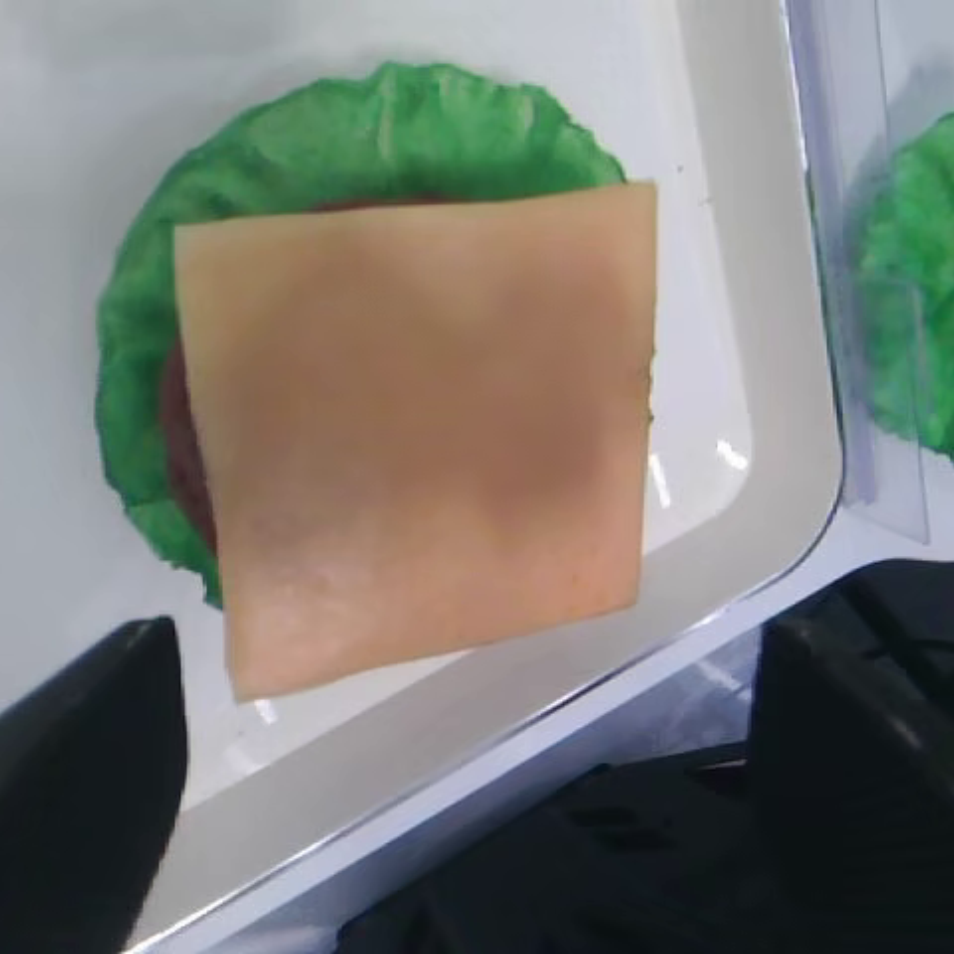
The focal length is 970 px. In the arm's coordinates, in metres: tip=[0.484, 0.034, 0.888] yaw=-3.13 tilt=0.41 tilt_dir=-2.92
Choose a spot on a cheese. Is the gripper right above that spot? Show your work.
Cheese: pixel (418, 378)
Spot straight below the gripper: (334, 502)
Offset right in the image ~ 0.015 m
Offset up in the image ~ 0.022 m
Image right, in the arm's axes = (cos(yaw), sin(yaw)) = (cos(-3.13), sin(-3.13)) = (-1.000, -0.012)
Image up, in the arm's axes = (-sin(yaw), cos(yaw)) = (0.012, -1.000)
Move = offset right * image right + offset up * image up = 0.015 * (-1.000, -0.012) + 0.022 * (0.012, -1.000) = (-0.015, -0.022) m
Target = tip + move = (0.484, 0.034) + (-0.015, -0.022) = (0.469, 0.012) m
Distance to move = sqrt((-0.015)**2 + (-0.022)**2) = 0.027 m
Lined up (within 0.02 m)? 0.027 >= 0.02, so no
